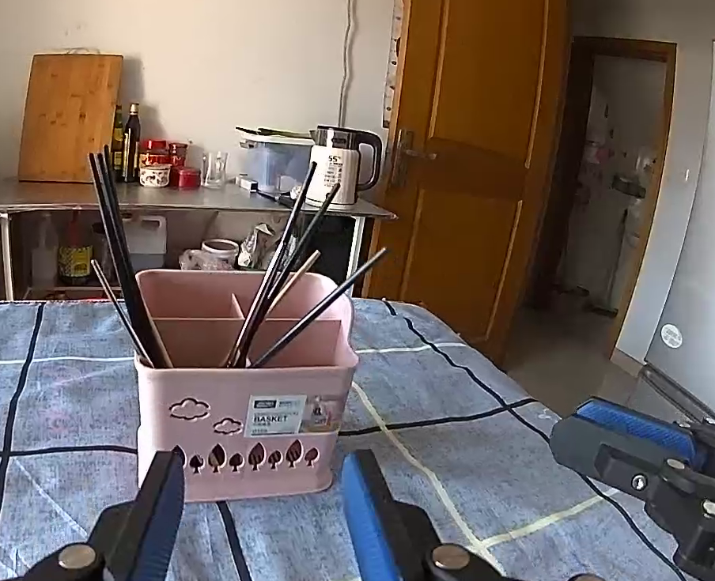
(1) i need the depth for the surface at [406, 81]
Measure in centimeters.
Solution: About 146.2 cm.
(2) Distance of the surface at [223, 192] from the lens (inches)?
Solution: About 56.8 in.
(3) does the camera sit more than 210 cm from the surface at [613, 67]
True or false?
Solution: True.
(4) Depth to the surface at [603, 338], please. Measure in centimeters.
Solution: About 317.1 cm.
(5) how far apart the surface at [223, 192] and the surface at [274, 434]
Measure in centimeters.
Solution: About 124.8 cm.
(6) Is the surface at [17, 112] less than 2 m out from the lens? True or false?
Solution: True.
